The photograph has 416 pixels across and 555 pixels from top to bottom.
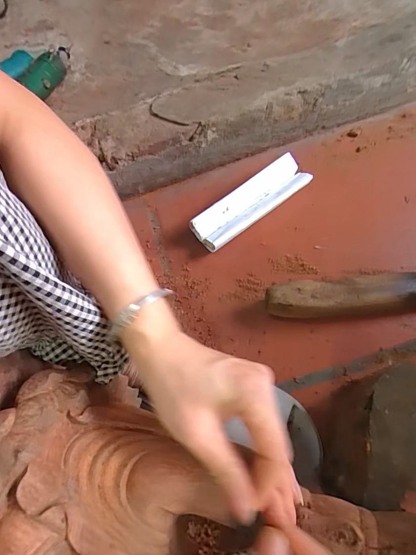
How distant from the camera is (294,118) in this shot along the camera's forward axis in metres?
0.612

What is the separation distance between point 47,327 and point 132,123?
1.348 ft

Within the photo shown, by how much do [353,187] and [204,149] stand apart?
28.0cm

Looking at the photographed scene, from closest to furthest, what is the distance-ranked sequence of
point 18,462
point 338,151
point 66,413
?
point 18,462 → point 66,413 → point 338,151

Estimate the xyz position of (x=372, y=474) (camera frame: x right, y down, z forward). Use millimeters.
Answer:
(142, 169, 280)

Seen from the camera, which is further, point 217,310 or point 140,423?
point 217,310

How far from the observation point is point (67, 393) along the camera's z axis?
0.260 metres

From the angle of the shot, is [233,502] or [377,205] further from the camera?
[377,205]

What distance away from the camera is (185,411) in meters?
0.202

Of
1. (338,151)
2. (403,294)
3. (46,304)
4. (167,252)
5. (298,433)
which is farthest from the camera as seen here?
(338,151)

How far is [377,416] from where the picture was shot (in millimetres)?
292

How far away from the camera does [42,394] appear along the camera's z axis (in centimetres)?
25.6

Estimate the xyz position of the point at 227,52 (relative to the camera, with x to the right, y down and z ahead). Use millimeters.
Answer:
(44, -502, 726)

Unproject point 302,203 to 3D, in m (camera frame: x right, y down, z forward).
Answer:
(0.164, -0.128, 0.565)

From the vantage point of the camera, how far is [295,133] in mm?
637

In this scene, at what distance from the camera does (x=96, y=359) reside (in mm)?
276

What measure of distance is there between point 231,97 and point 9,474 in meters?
0.601

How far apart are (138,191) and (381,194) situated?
43.4 centimetres

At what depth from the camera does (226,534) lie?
22.6cm

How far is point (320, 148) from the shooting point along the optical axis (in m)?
0.636

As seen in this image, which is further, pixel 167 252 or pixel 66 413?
pixel 167 252

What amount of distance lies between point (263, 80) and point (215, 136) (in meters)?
0.146

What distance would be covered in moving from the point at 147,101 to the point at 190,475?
1.894 ft
